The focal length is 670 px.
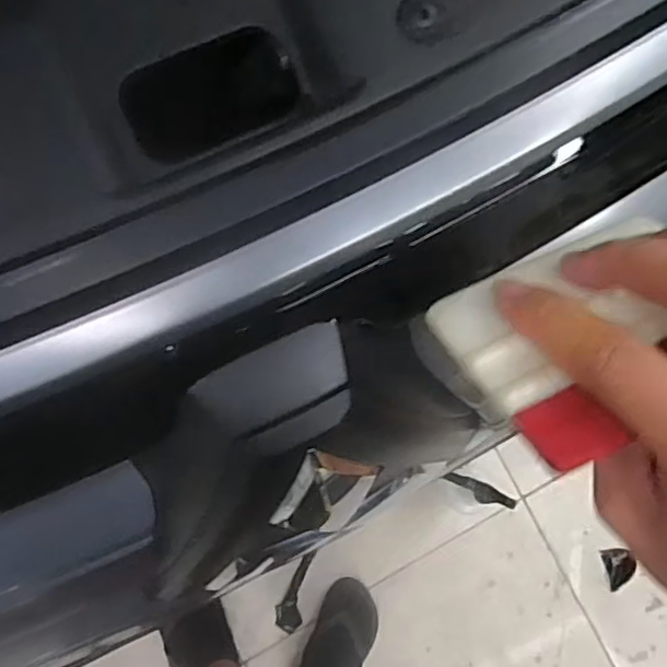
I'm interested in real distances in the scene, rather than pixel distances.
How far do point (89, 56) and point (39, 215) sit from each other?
59 mm

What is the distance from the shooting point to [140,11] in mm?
239

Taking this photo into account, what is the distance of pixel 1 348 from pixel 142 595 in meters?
0.17

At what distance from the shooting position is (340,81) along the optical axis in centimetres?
24.6

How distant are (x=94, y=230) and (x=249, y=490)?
131mm

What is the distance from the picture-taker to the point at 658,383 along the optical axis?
0.19 m

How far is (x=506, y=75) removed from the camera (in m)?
0.25

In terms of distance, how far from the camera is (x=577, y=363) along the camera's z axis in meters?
0.20

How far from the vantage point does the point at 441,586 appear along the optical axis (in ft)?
4.04

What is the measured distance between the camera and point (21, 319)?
0.22 m

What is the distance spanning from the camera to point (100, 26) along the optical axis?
23.7cm

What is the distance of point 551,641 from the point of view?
1248 mm

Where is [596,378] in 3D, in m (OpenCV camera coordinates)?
(0.076, 0.014, 0.198)

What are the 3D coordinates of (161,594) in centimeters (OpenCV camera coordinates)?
(-9.0, 13.6, 34.2)

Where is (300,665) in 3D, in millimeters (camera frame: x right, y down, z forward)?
(-64, 598, 1182)
